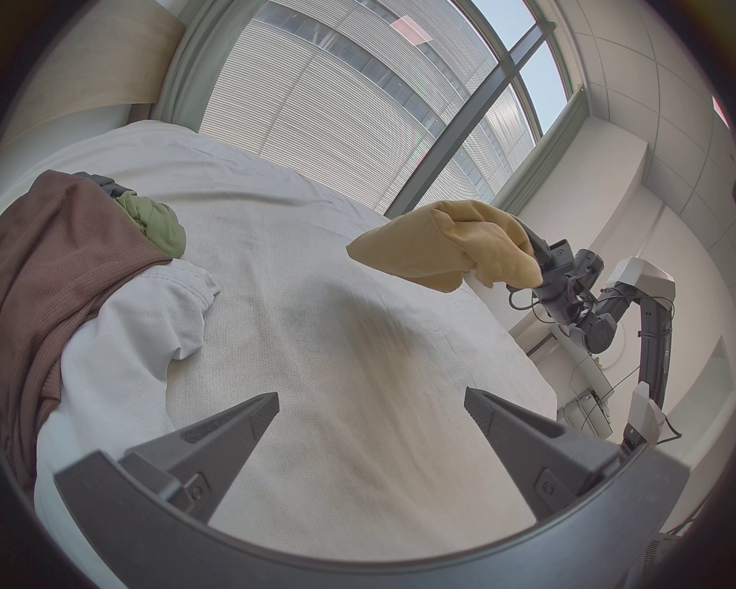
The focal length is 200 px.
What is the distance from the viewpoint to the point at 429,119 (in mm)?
1026

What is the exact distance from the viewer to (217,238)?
253 mm

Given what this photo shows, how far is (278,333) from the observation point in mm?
213

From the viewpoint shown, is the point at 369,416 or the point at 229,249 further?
the point at 229,249

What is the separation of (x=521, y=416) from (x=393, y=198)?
1.535m

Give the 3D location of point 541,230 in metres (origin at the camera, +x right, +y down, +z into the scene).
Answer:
(1.684, -0.631, 1.494)

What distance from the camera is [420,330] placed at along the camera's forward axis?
1.316 ft

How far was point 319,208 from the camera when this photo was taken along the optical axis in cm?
59.1

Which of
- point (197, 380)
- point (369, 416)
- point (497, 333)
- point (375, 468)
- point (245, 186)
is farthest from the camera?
point (497, 333)

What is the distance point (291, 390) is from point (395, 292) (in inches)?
13.23

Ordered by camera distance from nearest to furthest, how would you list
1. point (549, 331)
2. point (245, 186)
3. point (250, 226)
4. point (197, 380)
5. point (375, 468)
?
point (197, 380)
point (375, 468)
point (250, 226)
point (245, 186)
point (549, 331)

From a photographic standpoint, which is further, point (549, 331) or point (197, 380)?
point (549, 331)

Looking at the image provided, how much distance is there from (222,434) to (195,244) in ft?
0.923

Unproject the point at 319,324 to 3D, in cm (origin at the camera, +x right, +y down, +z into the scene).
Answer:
(-6.4, 3.8, 25.9)

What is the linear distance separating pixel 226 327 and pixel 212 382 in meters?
0.061

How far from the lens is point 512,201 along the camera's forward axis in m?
1.526

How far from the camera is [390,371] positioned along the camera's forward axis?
27.0 cm

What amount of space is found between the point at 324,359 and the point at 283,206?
415 mm

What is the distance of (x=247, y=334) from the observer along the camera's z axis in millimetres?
189

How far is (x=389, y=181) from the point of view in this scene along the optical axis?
4.161ft

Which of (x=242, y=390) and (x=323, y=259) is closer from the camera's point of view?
(x=242, y=390)

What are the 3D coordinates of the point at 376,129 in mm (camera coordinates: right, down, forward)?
(56, -998, 983)

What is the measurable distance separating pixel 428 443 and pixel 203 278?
32.7 centimetres
